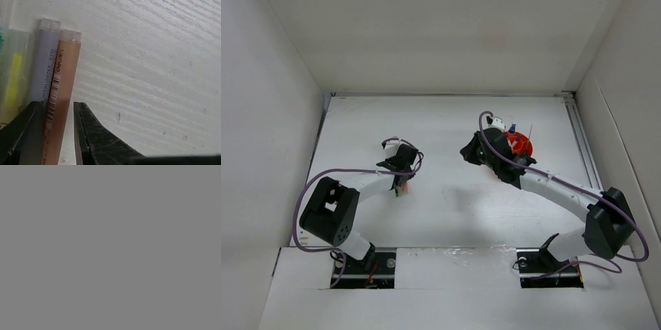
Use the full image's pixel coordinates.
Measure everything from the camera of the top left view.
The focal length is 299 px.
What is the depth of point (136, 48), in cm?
16.4
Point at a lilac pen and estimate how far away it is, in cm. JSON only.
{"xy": [43, 67], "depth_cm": 15.5}
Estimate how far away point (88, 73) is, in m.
0.16
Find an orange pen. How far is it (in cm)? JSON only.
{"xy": [63, 71], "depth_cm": 15.6}
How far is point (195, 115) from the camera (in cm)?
17.5
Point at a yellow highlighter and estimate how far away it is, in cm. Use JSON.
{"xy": [10, 82], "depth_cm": 15.3}
